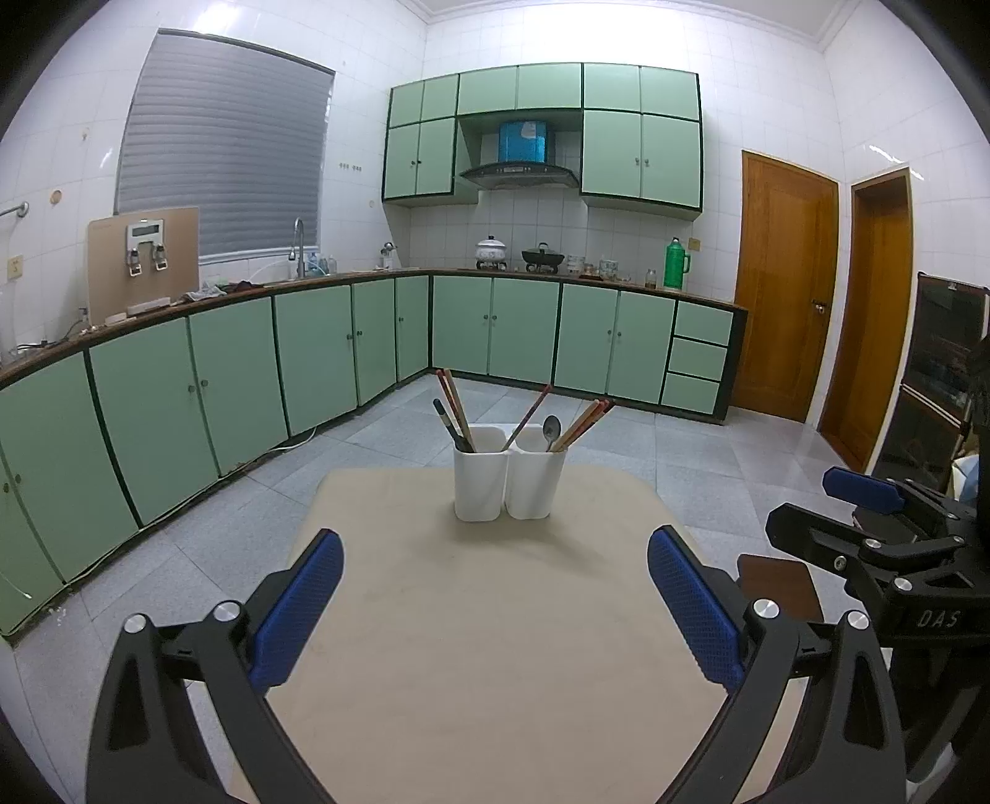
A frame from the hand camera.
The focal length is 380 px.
What is the true length of the white utensil holder at (534, 470), not its size in pixels? Answer: Roughly 12.6cm
